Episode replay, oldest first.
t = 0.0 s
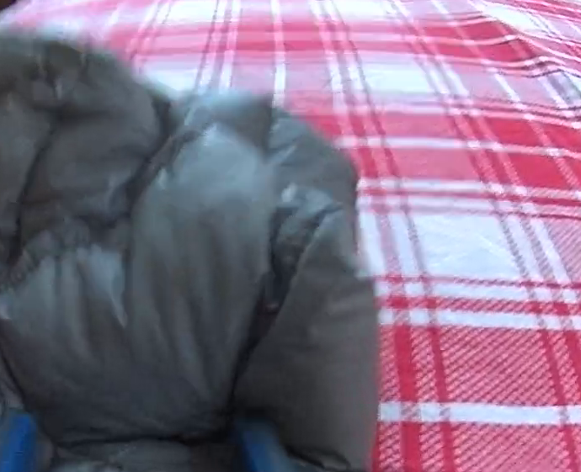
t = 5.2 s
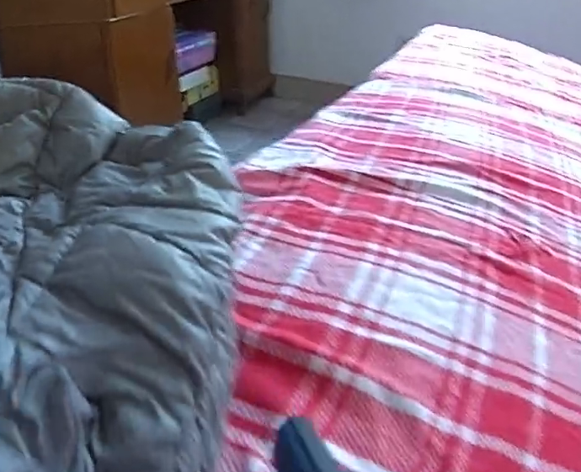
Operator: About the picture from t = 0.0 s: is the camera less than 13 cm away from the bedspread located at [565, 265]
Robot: No.
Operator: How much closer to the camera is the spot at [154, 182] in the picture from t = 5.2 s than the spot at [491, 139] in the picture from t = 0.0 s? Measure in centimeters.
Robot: 7.1 cm.
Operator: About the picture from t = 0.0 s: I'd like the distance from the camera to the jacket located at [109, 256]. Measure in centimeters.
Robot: 12.0 cm.
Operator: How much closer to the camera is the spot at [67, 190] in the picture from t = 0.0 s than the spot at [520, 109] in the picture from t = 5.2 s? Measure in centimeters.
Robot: 57.5 cm.
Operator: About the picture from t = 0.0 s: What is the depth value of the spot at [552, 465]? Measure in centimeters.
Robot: 14.4 cm.
